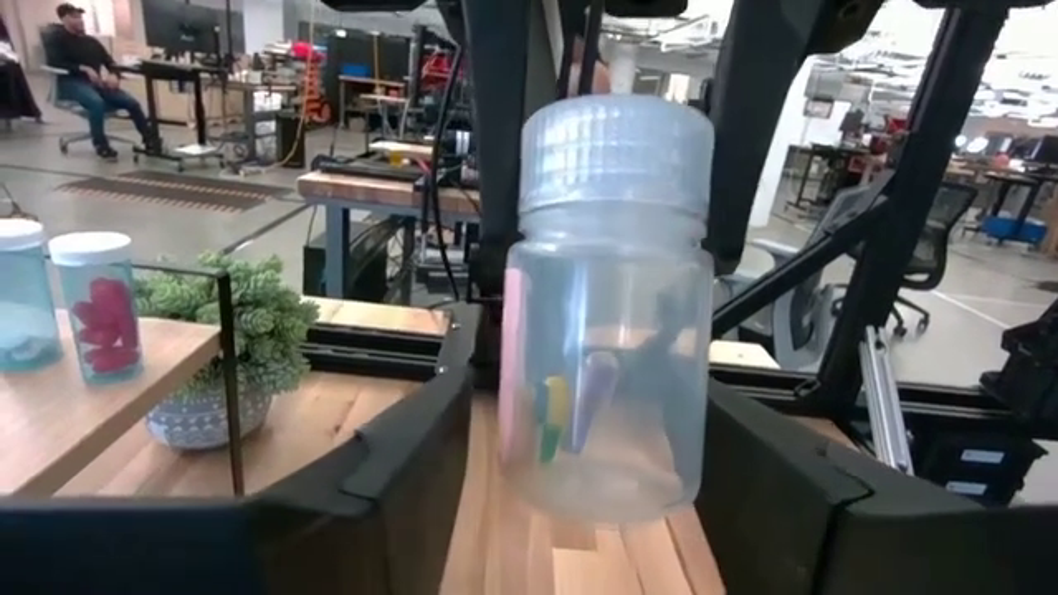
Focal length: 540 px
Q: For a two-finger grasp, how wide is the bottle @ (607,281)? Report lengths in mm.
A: 33 millimeters
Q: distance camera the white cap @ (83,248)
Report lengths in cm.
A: 21.6 centimeters
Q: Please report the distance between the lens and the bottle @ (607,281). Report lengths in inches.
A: 3.2 inches
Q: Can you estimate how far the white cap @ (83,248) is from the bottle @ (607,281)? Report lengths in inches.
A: 9.3 inches
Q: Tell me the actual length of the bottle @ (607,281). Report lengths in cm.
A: 6.6 centimeters
